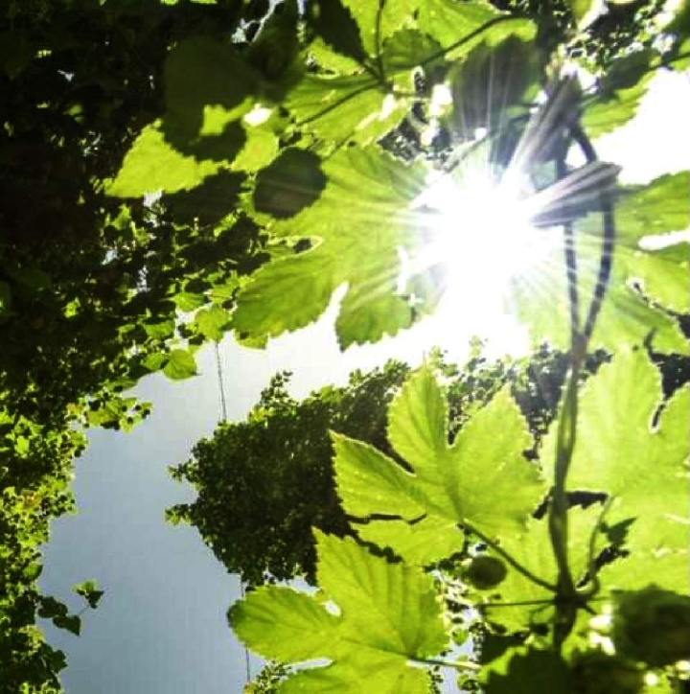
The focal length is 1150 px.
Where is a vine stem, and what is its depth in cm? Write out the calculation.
Location: (571, 403)
Opposite edges: (560, 644), (583, 130)
Size in the image = sqrt((583 - 560)^2 + (644 - 130)^2) = 515 px
Physical size: about 21.5 cm
Distance = focal length * physical size / size in the image = 1150 * 21.5 / 515 = 48.0 cm
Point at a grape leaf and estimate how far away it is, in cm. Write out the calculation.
Location: (356, 629)
Opposite edges: (230, 621), (443, 627)
Size in the image = sqrt((443 - 230)^2 + (627 - 621)^2) = 213 px
Physical size: about 10.4 cm
Distance = focal length * physical size / size in the image = 1150 * 10.4 / 213 = 56.2 cm
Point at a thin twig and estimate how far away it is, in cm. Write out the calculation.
Location: (510, 559)
Opposite edges: (463, 522), (555, 591)
Size in the image = sqrt((555 - 463)^2 + (591 - 522)^2) = 115 px
Physical size: about 5.3 cm
Distance = focal length * physical size / size in the image = 1150 * 5.3 / 115 = 53.0 cm
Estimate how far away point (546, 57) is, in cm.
55.8
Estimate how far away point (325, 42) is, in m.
0.57
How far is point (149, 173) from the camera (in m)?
0.59
